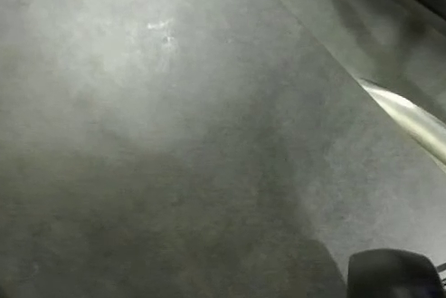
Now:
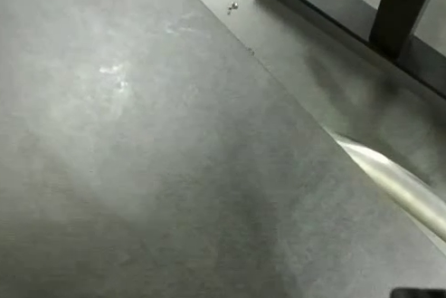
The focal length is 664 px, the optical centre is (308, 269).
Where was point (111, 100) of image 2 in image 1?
[159, 53]
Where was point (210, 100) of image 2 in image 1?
[248, 52]
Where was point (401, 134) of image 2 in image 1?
[427, 75]
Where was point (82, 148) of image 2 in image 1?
[134, 98]
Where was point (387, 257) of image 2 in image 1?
[411, 196]
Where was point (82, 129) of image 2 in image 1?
[134, 82]
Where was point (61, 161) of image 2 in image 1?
[115, 111]
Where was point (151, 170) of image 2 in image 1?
[196, 118]
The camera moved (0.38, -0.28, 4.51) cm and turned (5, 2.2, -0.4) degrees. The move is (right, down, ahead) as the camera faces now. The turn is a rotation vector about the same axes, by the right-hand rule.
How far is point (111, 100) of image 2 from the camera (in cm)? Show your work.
Match in image 1: (159, 53)
Lens distortion: small
Without the rotation = (159, 53) rotated by (-5, -2.2, 0.4) degrees = (137, 113)
Disparity in x = 137 − 111 = 26 px
Pixels from centre = 137 − 308 = -171 px
Depth = (focal length × move right − pixels from centre × move ahead) / disparity = (664 × 0.38 − (-171) × 4.51) / 26 = (252.32 − (-771.21)) / 26 = 1023.53 / 26 = 39.4 cm
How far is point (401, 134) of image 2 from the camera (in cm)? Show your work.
Match in image 1: (427, 75)
Lens distortion: small
Without the rotation = (427, 75) rotated by (-5, -2.2, 0.4) degrees = (400, 138)
Disparity in y = 138 − 134 = 4 px, too small to triangulate
Depth by eye ≈ 131.2 cm
